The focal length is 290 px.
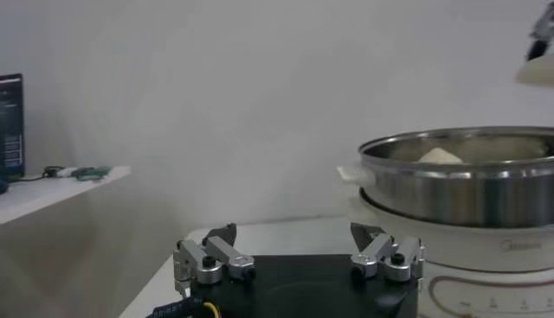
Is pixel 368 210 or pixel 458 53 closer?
pixel 368 210

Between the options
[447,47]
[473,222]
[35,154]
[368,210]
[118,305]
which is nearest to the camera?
[473,222]

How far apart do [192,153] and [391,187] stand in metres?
0.547

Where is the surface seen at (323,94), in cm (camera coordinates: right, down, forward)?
(10.9, -16.7, 70.9)

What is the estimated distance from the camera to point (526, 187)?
0.285 meters

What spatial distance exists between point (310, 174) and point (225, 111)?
27.4cm

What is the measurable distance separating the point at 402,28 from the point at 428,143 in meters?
0.301

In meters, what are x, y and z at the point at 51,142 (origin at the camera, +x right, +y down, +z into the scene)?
(-0.636, -0.055, 0.784)

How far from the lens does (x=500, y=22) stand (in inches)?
25.27

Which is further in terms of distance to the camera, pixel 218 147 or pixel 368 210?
pixel 218 147

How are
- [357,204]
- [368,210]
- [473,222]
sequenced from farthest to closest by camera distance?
[357,204] > [368,210] > [473,222]

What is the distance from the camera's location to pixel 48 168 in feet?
2.113

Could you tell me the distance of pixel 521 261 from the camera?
308mm

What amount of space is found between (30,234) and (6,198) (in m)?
0.505

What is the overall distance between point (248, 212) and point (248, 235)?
0.086 metres

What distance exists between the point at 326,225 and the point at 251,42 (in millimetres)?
489

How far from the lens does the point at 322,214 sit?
2.508ft

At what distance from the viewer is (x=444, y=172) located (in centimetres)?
31.3

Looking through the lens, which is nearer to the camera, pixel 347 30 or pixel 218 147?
pixel 347 30

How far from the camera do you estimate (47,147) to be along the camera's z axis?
78.8cm

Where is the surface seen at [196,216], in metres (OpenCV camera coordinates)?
(-0.233, 0.153, 0.792)

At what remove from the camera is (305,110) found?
71.8 cm

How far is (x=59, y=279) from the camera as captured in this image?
34.07 inches
